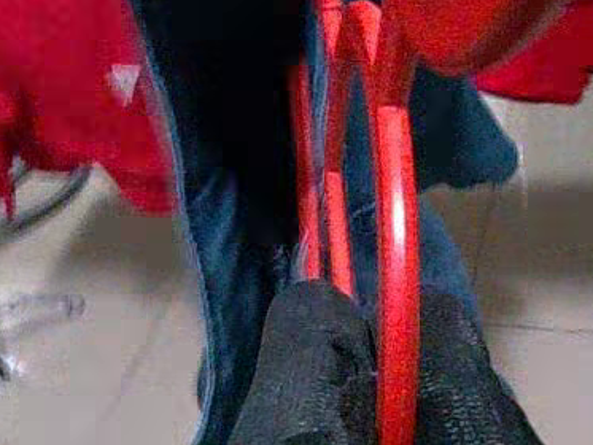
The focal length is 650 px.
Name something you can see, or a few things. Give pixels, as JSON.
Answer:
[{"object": "red plastic hanger", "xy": [396, 204]}]

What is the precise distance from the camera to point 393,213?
0.06 meters

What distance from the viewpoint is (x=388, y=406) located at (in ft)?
0.20

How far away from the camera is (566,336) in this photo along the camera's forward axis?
2.771ft

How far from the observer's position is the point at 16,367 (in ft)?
3.82

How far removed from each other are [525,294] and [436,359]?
2.957 feet

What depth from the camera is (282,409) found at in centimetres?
6.3

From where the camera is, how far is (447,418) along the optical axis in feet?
0.20

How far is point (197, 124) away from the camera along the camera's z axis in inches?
7.38

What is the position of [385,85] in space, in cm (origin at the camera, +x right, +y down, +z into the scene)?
(0.9, -1.4, 6.8)

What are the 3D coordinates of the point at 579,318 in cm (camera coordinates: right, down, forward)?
(38.9, 13.3, 85.4)

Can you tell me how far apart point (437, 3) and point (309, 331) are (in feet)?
0.13

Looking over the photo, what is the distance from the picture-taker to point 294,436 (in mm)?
59
